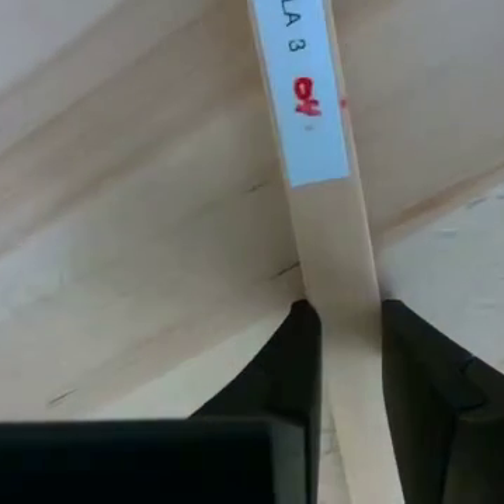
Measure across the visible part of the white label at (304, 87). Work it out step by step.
Physical size ≈ 1.2 cm
Endpoints: (271, 93), (336, 82)
Size in pixels = √((336 − 271)² + (93 − 82)²) = 66 px
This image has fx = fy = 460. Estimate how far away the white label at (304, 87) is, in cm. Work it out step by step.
Distance = focal length × physical size ÷ size in pixels = 460 × 1.2 ÷ 66 = 8.4 cm
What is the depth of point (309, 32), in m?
0.081
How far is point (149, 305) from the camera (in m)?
0.102
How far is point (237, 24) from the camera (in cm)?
8.3
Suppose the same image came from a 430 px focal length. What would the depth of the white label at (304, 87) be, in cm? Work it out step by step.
Distance = focal length × physical size ÷ size in pixels = 430 × 1.2 ÷ 66 = 7.8 cm
